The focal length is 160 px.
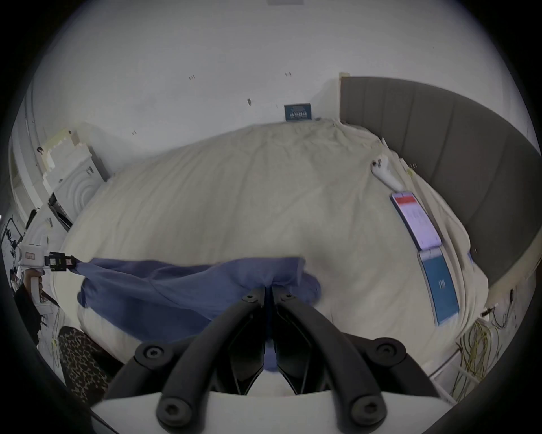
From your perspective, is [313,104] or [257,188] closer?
[257,188]

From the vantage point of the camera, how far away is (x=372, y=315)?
17.8 centimetres

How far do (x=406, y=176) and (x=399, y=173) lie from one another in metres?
0.023

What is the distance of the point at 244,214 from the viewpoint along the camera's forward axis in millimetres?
363

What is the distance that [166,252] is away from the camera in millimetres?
314

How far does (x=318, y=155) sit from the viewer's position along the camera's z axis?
1.628 feet

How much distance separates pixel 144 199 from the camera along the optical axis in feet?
1.606

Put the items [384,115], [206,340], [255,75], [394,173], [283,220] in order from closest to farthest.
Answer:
[206,340], [283,220], [394,173], [384,115], [255,75]

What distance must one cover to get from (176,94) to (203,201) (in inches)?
38.36

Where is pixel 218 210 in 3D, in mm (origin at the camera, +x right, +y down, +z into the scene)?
(-131, -16, 383)

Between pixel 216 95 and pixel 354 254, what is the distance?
114.3 centimetres

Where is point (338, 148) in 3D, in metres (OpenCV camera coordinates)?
(0.240, -0.248, 0.512)

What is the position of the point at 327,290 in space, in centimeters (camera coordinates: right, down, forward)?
(8.6, 11.3, 22.2)

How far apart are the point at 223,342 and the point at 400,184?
46.6cm

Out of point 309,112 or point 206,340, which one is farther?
point 309,112

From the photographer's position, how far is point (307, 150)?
53.2cm

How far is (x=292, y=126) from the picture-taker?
80.9 centimetres

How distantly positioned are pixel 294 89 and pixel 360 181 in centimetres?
86.1

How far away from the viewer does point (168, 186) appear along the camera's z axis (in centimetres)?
52.0

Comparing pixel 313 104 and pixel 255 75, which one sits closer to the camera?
pixel 255 75

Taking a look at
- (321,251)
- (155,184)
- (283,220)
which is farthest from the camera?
(155,184)

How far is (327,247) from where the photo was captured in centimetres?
27.4

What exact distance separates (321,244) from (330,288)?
0.084 meters
